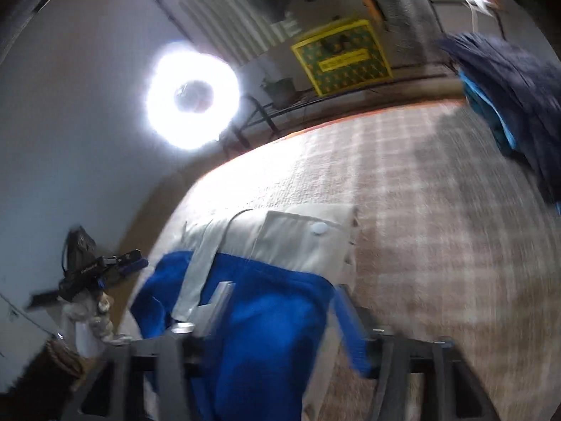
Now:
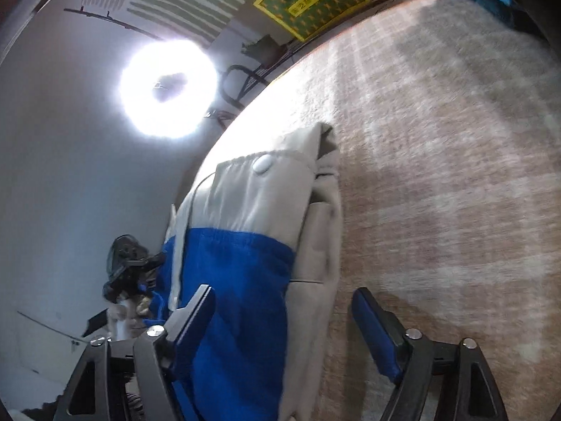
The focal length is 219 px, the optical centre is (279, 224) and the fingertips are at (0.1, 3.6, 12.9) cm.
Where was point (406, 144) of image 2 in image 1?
[404, 235]
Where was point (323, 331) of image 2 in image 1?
[336, 348]
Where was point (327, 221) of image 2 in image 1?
[348, 276]
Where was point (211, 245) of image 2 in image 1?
[261, 277]
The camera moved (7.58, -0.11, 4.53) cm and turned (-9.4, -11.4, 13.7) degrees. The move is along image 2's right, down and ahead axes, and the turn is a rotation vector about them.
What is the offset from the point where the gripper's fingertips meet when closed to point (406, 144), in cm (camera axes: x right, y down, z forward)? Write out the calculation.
In image 1: (404, 235)
Lens distortion: too large to triangulate
Estimated depth ~ 11.9 cm
Right of the camera ~ 8.3 cm
Down from the camera ~ -5.2 cm
From the fingertips = (right, down, depth) - fingertips = (8.3, -5.2, 11.9) - (0.1, 3.6, 12.9) = (8.2, -8.8, -1.0) cm
Would the fingertips close on that exact spot? no
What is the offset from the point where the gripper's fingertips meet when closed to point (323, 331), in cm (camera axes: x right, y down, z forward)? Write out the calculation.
In image 1: (336, 348)
Lens distortion: too large to triangulate
Estimated depth ~ 11.7 cm
Right of the camera ~ 2.6 cm
Down from the camera ~ 6.4 cm
From the fingertips = (right, down, depth) - fingertips = (2.6, 6.4, 11.7) - (0.1, 3.6, 12.9) = (2.5, 2.8, -1.2) cm
Would the fingertips close on that exact spot? no
